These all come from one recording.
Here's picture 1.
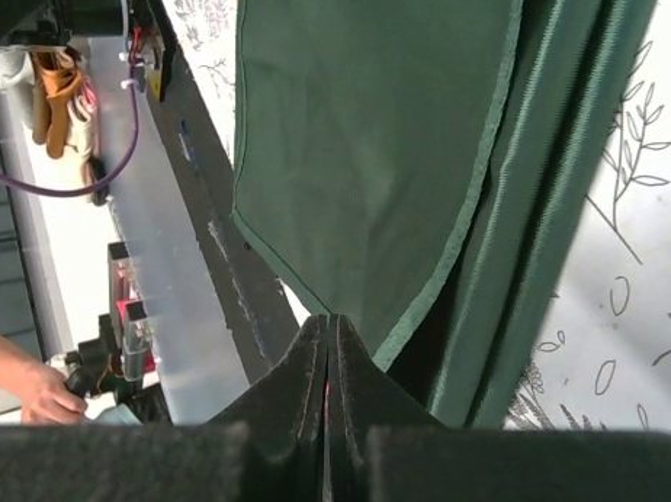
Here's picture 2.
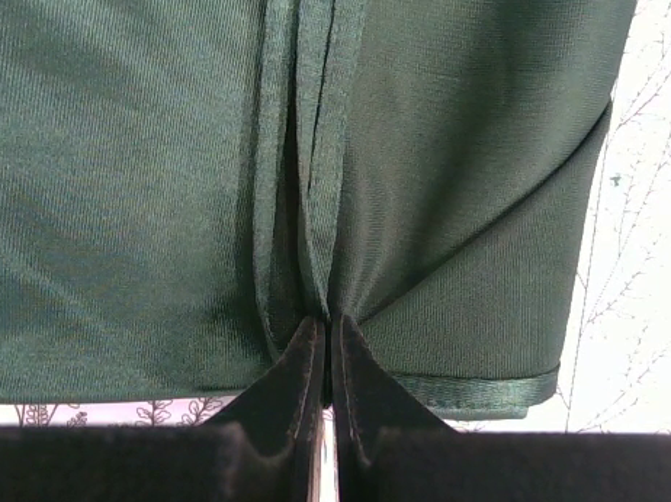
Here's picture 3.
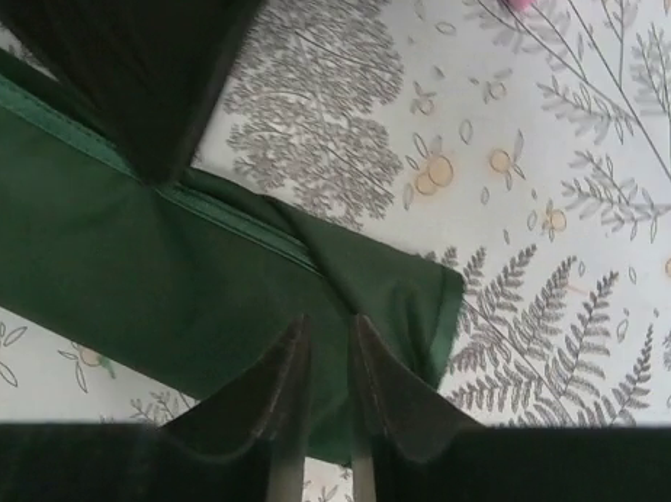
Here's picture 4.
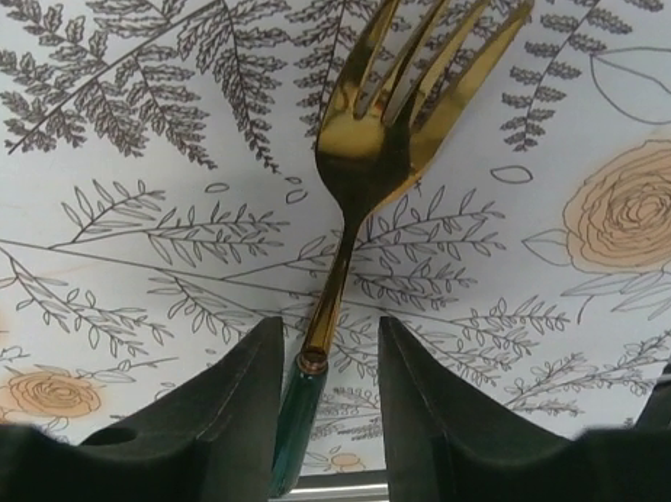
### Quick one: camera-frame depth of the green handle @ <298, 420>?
167 millimetres

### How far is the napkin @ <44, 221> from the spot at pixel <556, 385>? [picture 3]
203 millimetres

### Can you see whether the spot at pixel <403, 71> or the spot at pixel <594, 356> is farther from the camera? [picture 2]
the spot at pixel <594, 356>

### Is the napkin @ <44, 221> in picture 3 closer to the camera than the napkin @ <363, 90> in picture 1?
yep

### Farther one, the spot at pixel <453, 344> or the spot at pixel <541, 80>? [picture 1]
the spot at pixel <453, 344>

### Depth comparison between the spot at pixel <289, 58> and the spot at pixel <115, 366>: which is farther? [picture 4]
the spot at pixel <115, 366>

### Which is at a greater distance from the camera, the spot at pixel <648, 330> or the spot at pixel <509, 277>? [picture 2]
the spot at pixel <648, 330>

